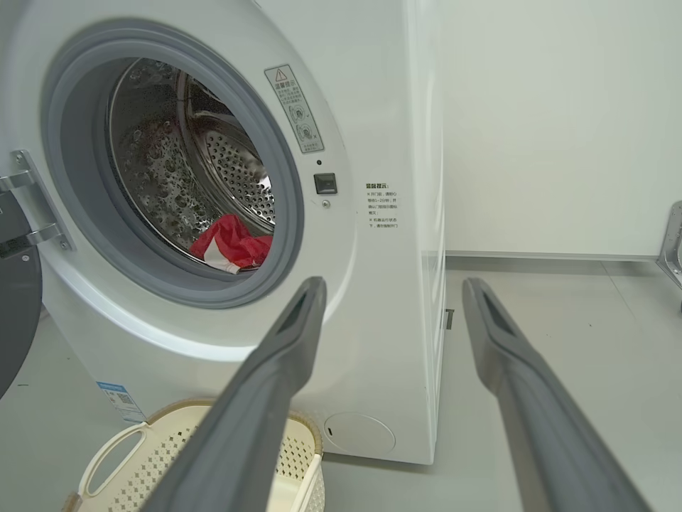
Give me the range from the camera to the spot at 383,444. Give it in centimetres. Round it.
48 centimetres
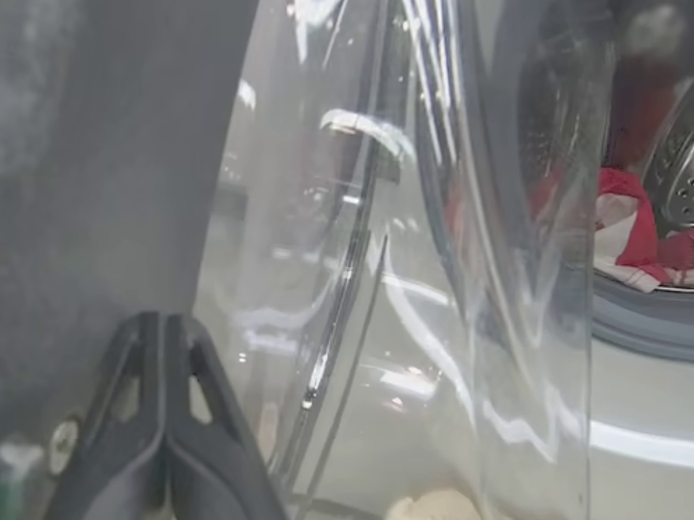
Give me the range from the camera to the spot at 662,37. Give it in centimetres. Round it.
72 centimetres
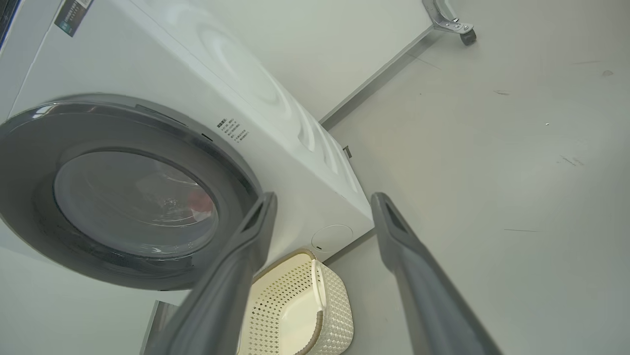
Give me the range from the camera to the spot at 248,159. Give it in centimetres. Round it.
41 centimetres
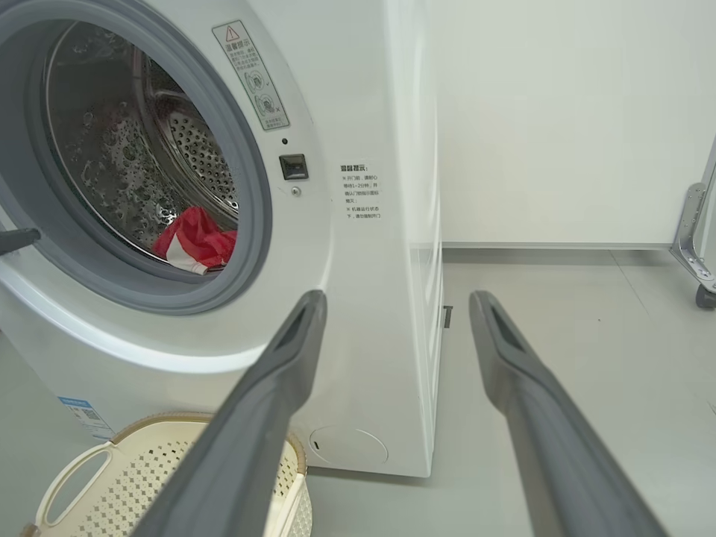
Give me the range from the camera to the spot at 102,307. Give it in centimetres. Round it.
44 centimetres
